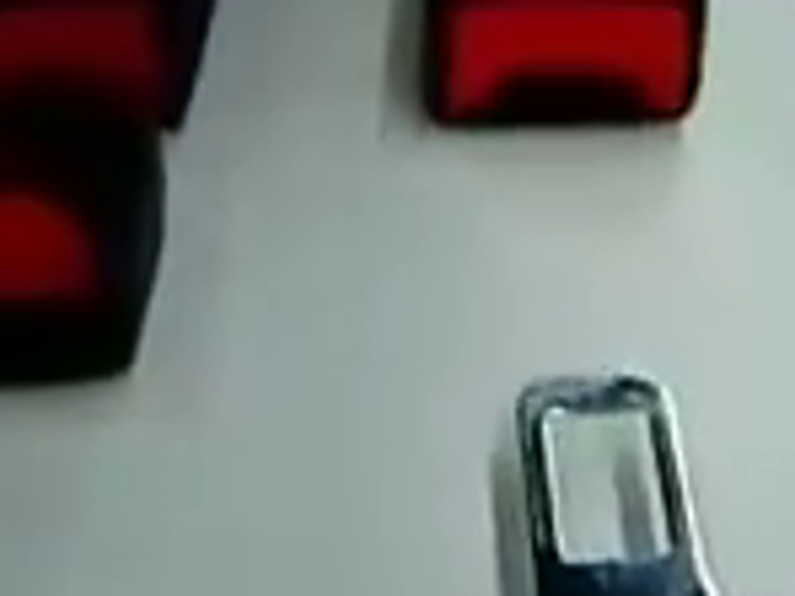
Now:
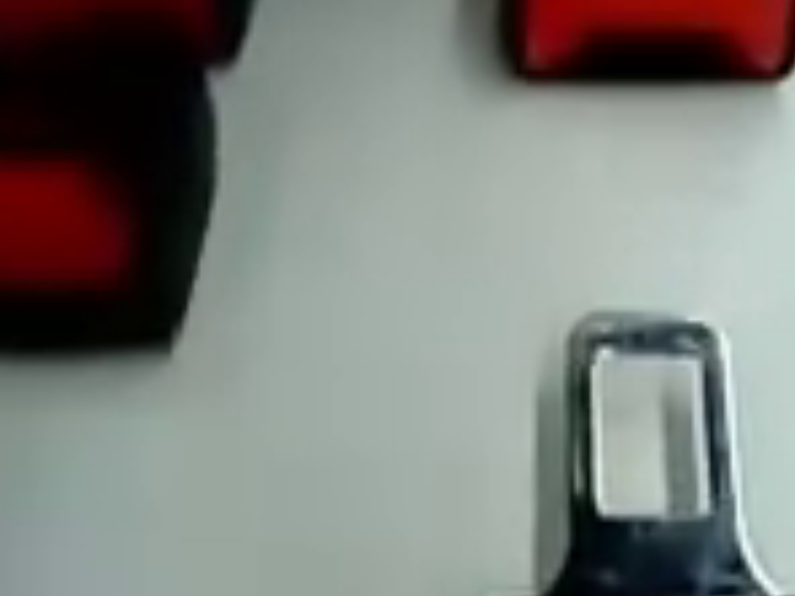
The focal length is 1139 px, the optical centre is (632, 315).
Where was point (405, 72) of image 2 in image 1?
[342, 138]
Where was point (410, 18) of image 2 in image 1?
[345, 92]
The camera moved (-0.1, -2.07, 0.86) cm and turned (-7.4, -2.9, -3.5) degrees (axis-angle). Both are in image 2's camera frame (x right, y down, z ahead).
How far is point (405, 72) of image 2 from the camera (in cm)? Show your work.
Same point in image 1: (342, 138)
Lens distortion: too large to triangulate
Depth by eye: about 19.2 cm
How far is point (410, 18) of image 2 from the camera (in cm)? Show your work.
Same point in image 1: (345, 92)
Lens distortion: too large to triangulate
Depth by eye: about 19.9 cm
